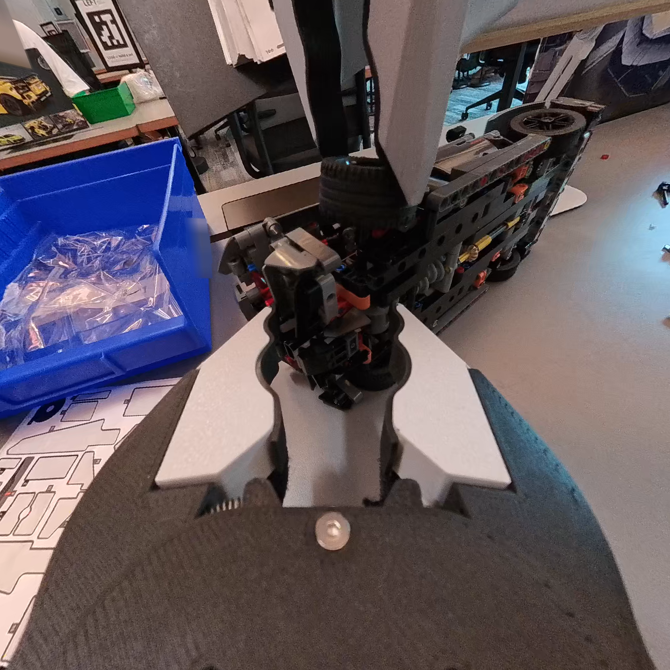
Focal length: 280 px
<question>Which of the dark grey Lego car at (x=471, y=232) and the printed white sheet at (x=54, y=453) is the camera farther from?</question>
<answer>The printed white sheet</answer>
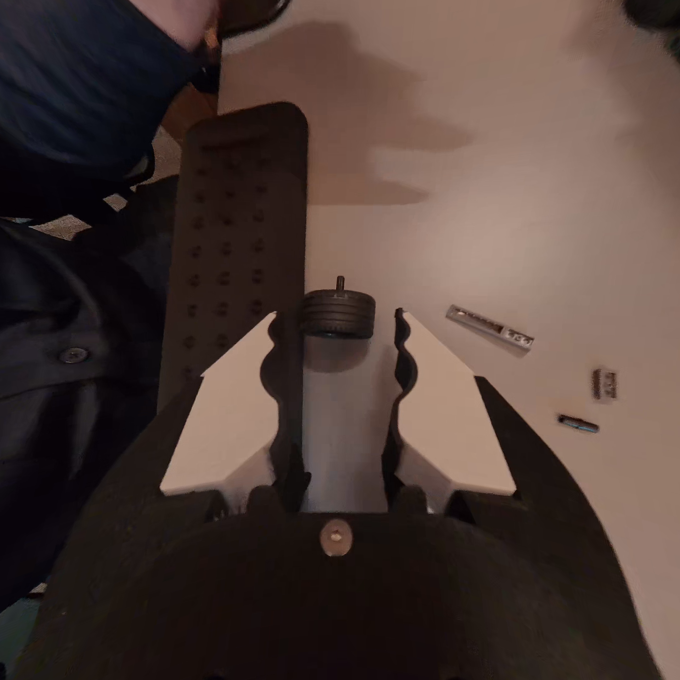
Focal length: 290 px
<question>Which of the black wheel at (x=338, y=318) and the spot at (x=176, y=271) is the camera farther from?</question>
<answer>The spot at (x=176, y=271)</answer>
